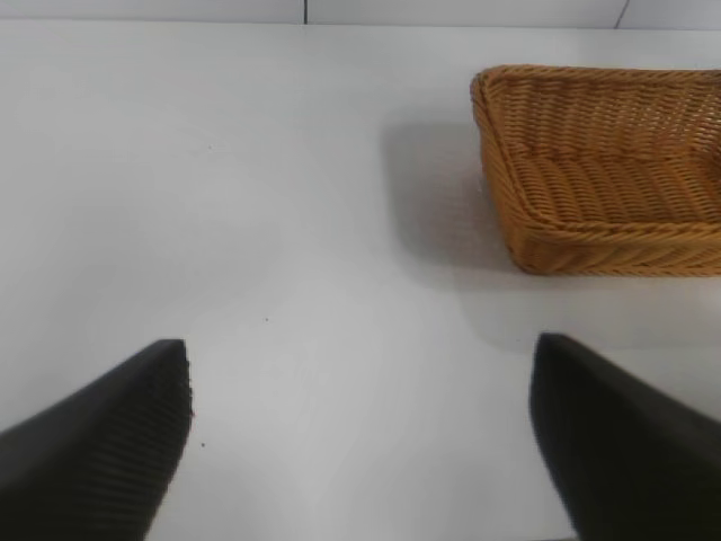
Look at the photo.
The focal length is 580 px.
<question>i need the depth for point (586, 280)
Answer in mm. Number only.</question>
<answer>473</answer>
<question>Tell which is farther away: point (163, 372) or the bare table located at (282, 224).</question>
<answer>bare table located at (282, 224)</answer>
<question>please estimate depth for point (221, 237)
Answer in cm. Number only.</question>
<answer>46.7</answer>
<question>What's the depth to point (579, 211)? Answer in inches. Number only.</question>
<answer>20.3</answer>
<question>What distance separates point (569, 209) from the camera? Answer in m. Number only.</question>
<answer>0.516</answer>
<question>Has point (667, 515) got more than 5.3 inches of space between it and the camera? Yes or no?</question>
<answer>No.</answer>
